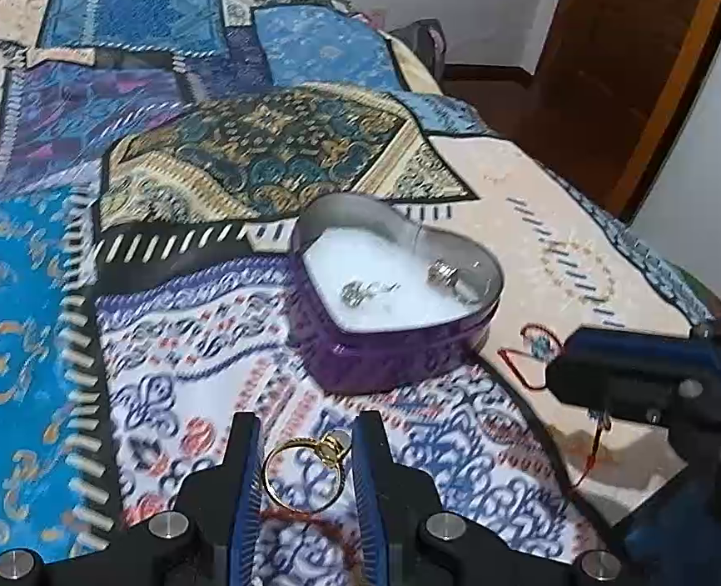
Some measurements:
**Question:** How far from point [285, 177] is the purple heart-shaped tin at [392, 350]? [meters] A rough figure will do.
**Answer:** The vector from the purple heart-shaped tin at [392, 350] to point [285, 177] has a length of 0.16 meters.

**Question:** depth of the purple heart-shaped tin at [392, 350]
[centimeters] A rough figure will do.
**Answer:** The purple heart-shaped tin at [392, 350] appears at a camera distance of 20 centimeters.

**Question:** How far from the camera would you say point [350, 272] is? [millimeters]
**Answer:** The distance from the camera to point [350, 272] is 233 millimeters.

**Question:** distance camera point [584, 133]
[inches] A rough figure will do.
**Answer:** The camera is separated from point [584, 133] by 77 inches.

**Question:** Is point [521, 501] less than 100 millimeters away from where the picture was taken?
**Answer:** no

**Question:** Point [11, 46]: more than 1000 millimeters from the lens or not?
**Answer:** no

